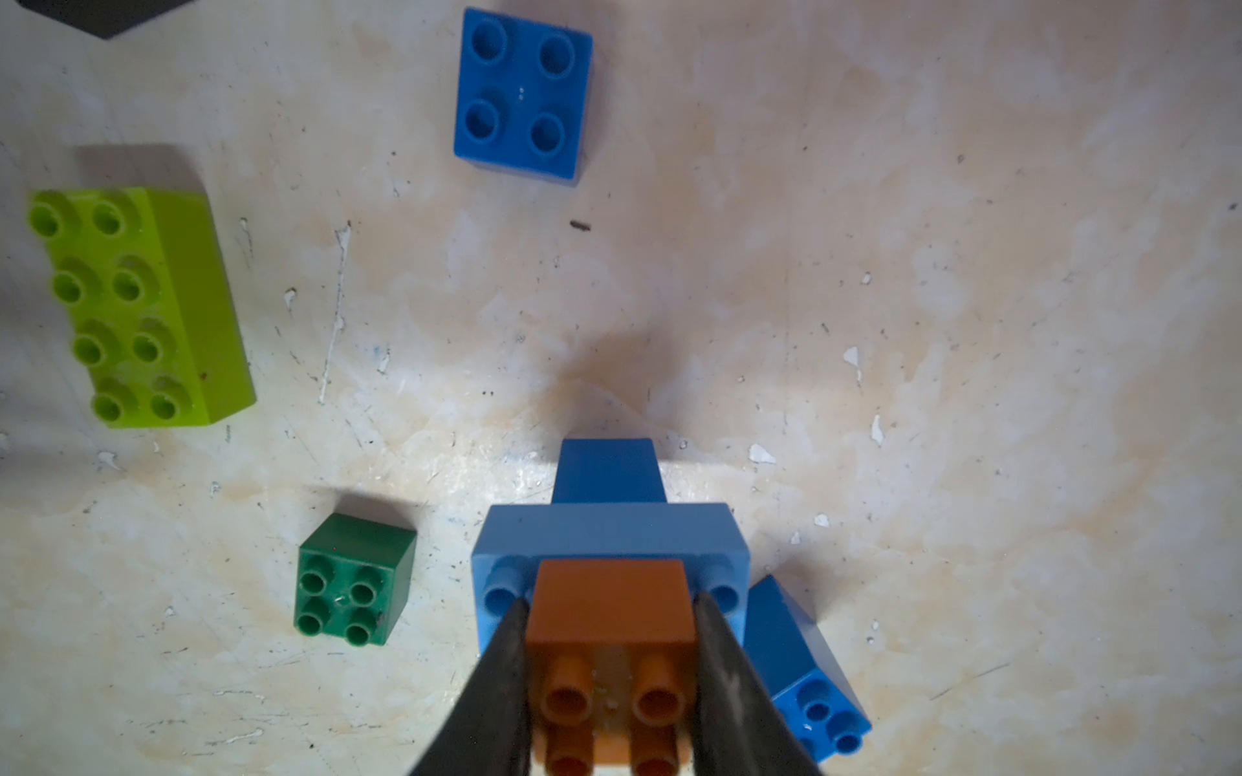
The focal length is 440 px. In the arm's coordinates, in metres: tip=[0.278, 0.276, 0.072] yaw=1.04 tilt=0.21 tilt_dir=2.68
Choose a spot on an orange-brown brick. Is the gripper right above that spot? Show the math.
Orange-brown brick: pixel (609, 625)
Going straight down, the gripper lands at: (609, 621)
Offset right in the image ≈ 0.001 m
Offset up in the image ≈ 0.011 m
Image right, in the arm's axes = (cos(yaw), sin(yaw)) = (cos(1.04), sin(1.04)) = (0.506, 0.862)
Image up, in the arm's axes = (-sin(yaw), cos(yaw)) = (-0.862, 0.506)
Move = offset right × image right + offset up × image up = 0.001 × (0.506, 0.862) + 0.011 × (-0.862, 0.506) = (-0.009, 0.006) m
Target = tip + move = (0.278, 0.276) + (-0.009, 0.006) = (0.269, 0.282) m
Length of the move = √((-0.009)² + 0.006²) = 0.011 m
Lined up (within 0.02 m)? 0.011 < 0.02, so yes
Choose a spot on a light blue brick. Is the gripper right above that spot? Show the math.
Light blue brick: pixel (605, 538)
Going straight down, the gripper lands at: (609, 621)
Offset right in the image ≈ 0.000 m
Offset up in the image ≈ 0.013 m
Image right, in the arm's axes = (cos(yaw), sin(yaw)) = (cos(1.04), sin(1.04)) = (0.506, 0.862)
Image up, in the arm's axes = (-sin(yaw), cos(yaw)) = (-0.862, 0.506)
Move = offset right × image right + offset up × image up = 0.000 × (0.506, 0.862) + 0.013 × (-0.862, 0.506) = (-0.011, 0.007) m
Target = tip + move = (0.278, 0.276) + (-0.011, 0.007) = (0.267, 0.283) m
Length of the move = √((-0.011)² + 0.007²) = 0.013 m
Lined up (within 0.02 m)? 0.013 < 0.02, so yes
